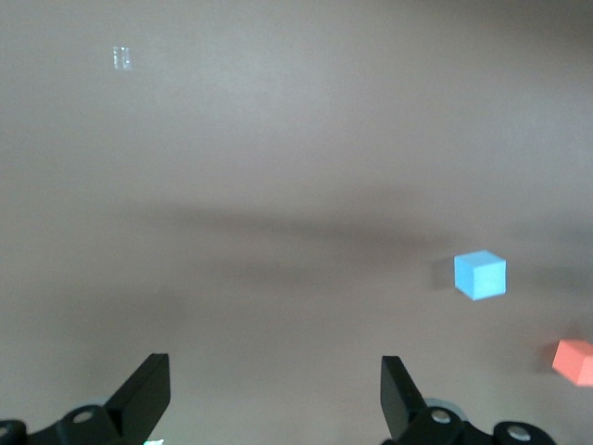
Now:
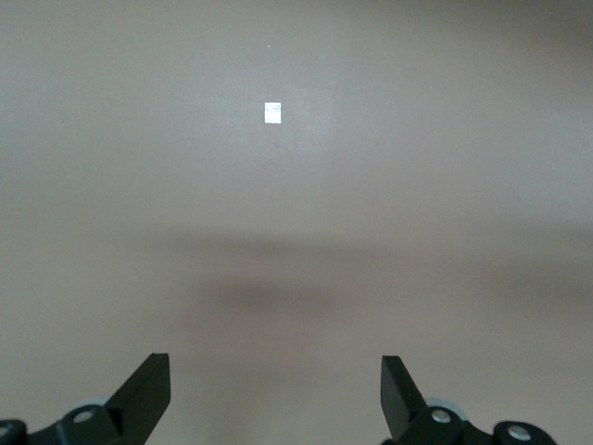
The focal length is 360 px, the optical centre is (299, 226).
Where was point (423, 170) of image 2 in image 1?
[287, 128]
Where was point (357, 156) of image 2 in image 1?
[217, 111]
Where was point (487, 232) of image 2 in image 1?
[353, 193]
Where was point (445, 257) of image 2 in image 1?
[311, 217]
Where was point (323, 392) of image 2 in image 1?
[194, 348]
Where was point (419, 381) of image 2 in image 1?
[289, 337]
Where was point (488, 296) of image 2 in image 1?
[355, 256]
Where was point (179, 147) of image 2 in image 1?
[19, 93]
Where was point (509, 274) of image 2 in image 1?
[374, 235]
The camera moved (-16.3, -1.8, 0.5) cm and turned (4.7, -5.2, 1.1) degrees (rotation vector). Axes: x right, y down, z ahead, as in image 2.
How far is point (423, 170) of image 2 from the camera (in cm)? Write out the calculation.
In image 1: (287, 128)
Lens distortion: small
Corrected for the turn = (287, 128) rotated by (-4.7, 5.2, -1.1) degrees = (318, 159)
Shift in x = 318 - 423 = -105 px
Pixels from centre = 318 - 299 = 19 px
Depth = (focal length · move right - pixels from centre · move ahead) / shift = (360 · (-16.3) - 19 · 0.5) / (-105) = (-5868 - 9.5) / (-105) = -5877.5 / (-105) = 56.0 cm
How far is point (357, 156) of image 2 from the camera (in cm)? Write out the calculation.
In image 1: (217, 111)
Lens distortion: small
Corrected for the turn = (217, 111) rotated by (-4.7, 5.2, -1.1) degrees = (250, 146)
Shift in x = 250 - 357 = -107 px
Pixels from centre = 250 - 299 = -49 px
Depth = (focal length · move right - pixels from centre · move ahead) / shift = (360 · (-16.3) - (-49) · 0.5) / (-107) = (-5868 - (-24.5)) / (-107) = -5843.5 / (-107) = 54.6 cm
